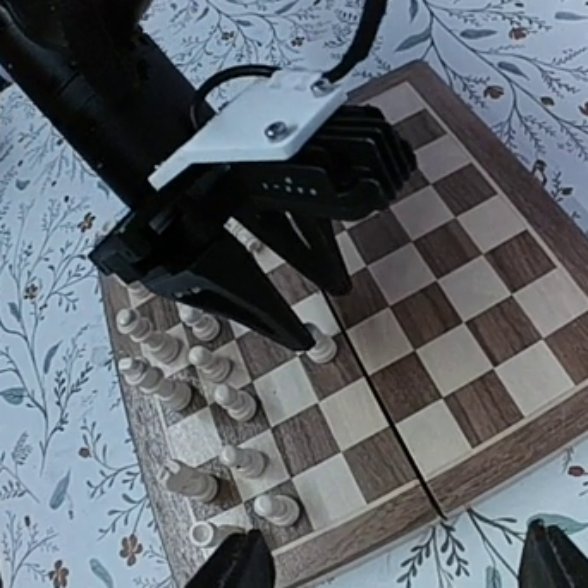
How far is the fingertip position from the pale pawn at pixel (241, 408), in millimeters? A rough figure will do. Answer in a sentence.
Measured from the fingertips, the pale pawn at pixel (241, 408) is 220 mm away.
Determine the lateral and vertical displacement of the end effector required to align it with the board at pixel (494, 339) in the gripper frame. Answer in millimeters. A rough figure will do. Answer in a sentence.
The in-plane displacement from the gripper axis to the board at pixel (494, 339) amounts to 57 mm right and 77 mm down.
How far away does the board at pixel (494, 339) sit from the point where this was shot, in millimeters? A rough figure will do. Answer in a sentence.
From where the picture was taken, the board at pixel (494, 339) is about 296 mm away.
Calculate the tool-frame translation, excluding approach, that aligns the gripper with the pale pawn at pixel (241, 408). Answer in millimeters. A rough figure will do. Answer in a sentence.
The sideways and vertical offset from the gripper's axis to the pale pawn at pixel (241, 408) is 75 mm left and 112 mm down.
